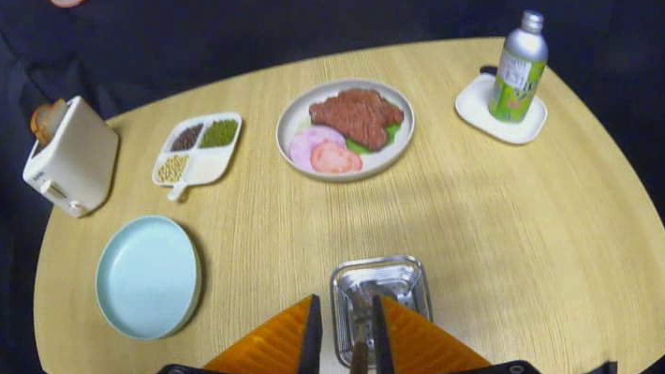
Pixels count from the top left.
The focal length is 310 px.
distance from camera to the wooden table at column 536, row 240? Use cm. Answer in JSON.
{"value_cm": 30}

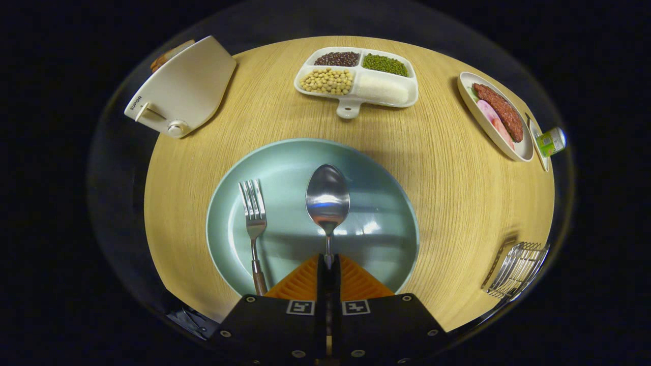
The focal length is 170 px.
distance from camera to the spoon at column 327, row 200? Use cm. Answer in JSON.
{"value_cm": 14}

